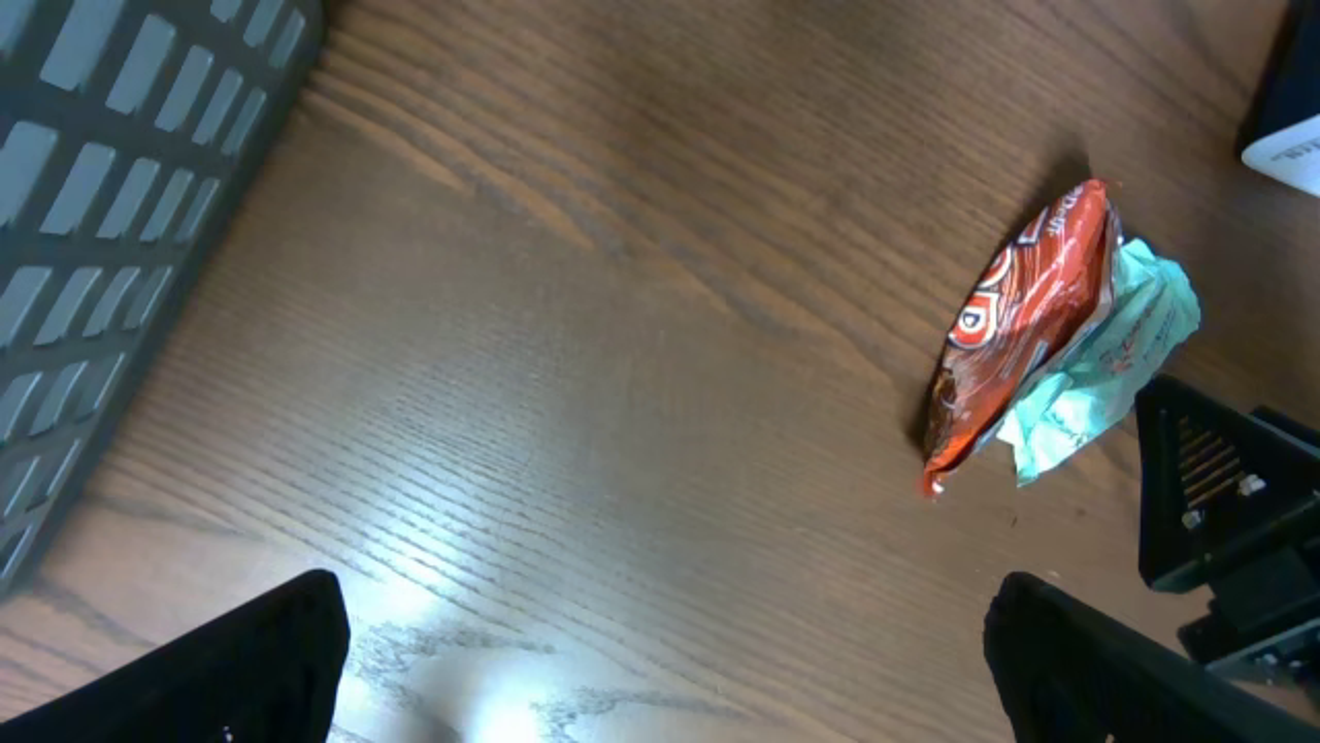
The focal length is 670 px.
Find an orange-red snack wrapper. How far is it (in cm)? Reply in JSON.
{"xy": [1042, 296], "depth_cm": 31.1}
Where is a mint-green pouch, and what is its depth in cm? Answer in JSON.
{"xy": [1075, 399], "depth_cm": 30.1}
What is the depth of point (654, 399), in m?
0.320
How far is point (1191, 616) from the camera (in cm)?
36.7
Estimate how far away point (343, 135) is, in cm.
29.4
